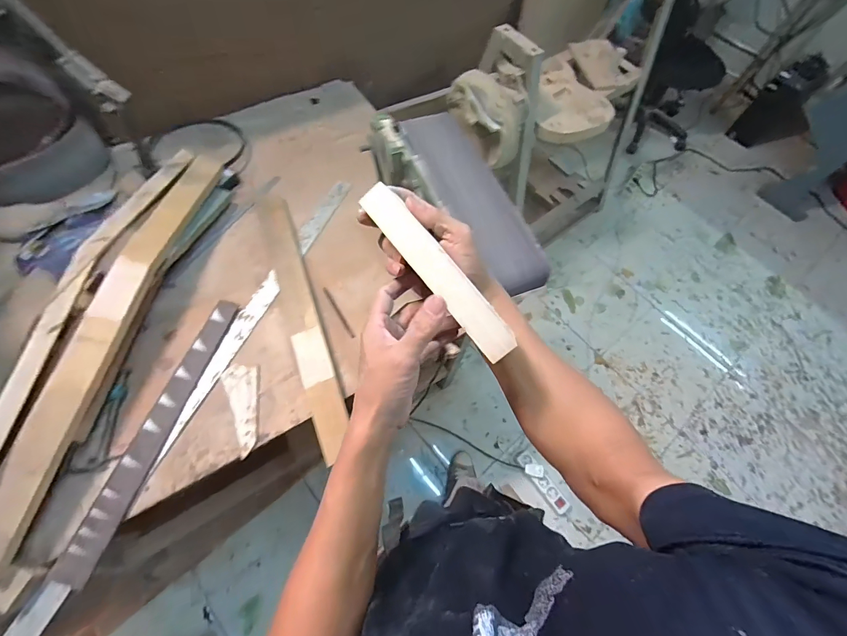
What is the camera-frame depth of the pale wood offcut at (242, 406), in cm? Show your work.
Edge pixels: (241, 365), (241, 458)
Physical size across the line of sight ~ 17.7 cm
Apparent size = 458 - 365 = 93 px
Focal length ~ 390 px
Depth = focal length * physical size / apparent size = 390 * 17.7 / 93 = 74.2 cm
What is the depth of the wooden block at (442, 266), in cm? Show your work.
Edge pixels: (369, 188), (507, 353)
Physical size across the line of sight ~ 19.0 cm
Apparent size = sqrt((507 - 369)**2 + (353 - 188)**2) = 215 px
Depth = focal length * physical size / apparent size = 390 * 19.0 / 215 = 34.5 cm
